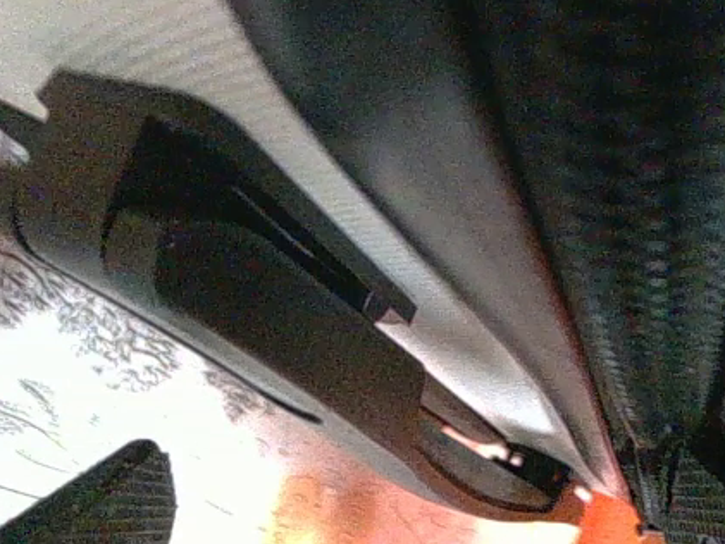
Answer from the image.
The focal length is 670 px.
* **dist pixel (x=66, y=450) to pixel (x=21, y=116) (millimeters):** 67
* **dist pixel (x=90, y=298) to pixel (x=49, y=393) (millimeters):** 19
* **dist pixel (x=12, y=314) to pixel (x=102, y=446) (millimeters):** 37
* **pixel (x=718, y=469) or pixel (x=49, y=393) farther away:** pixel (x=49, y=393)
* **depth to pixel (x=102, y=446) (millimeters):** 141
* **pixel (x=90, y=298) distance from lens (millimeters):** 130
